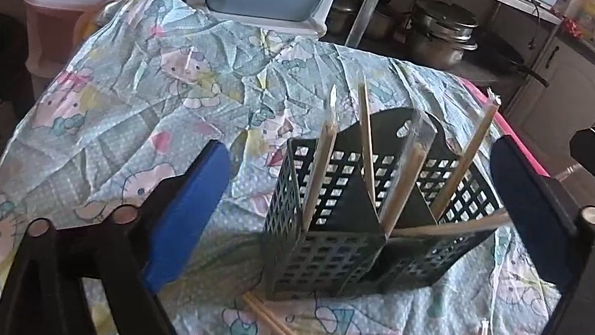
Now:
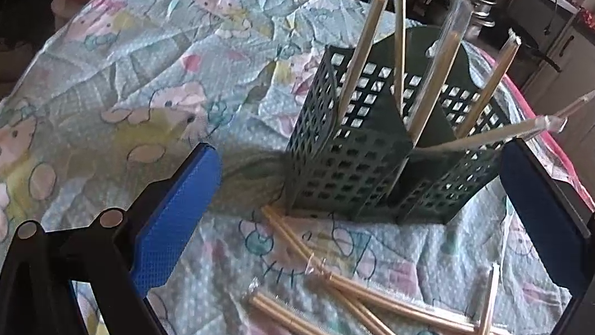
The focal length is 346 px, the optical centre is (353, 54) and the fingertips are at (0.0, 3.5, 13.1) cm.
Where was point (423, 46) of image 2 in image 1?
[393, 127]
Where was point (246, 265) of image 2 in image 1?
out of view
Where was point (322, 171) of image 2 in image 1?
[297, 265]
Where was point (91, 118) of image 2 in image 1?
[67, 214]
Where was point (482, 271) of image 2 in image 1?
[471, 328]
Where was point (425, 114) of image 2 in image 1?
[399, 205]
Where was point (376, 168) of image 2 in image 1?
[351, 257]
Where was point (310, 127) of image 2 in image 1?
[284, 211]
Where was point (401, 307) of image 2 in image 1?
out of view
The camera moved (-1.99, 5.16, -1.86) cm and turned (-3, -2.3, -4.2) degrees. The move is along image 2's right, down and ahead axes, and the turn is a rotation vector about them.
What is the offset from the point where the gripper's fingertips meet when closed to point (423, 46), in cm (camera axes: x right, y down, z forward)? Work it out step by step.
In image 1: (393, 127)
Lens distortion: small
With the camera's turn undone = (393, 127) rotated by (3, 2.3, 4.2) degrees = (402, 112)
Disparity in y = 112 − 46 = 66 px
Pixels from centre = 112 − 54 = 58 px
Depth = (focal length × move down − pixels from centre × move ahead) / disparity = (346 × 5.16 − 58 × (-1.86)) / 66 = (1785.36 − (-107.88)) / 66 = 1893.24 / 66 = 28.7 cm
Right of the camera = (x − centre x) × depth / focal length = (423 − 353) × 28.7 / 346 = 5.8 cm
Down from the camera = (y − centre y) × depth / focal length = (46 − 54) × 28.7 / 346 = -0.7 cm
From the fingertips = (right, down, depth) − fingertips = (5.8, -0.7, 28.7) − (0.0, 3.5, 13.1) = (5.8, -4.2, 15.6) cm
Would closing now pinch that exact spot? no
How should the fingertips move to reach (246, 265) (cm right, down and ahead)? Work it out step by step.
In image 1: out of view, so can't triangulate
Depth by eye ≈ 20.2 cm
Right of the camera ≈ -7.5 cm
Down from the camera ≈ 14.8 cm
From the fingertips = (right, down, depth) − fingertips = (-7.5, 14.8, 20.2) − (0.0, 3.5, 13.1) = (-7.5, 11.3, 7.1) cm
Would closing now pinch that exact spot? no
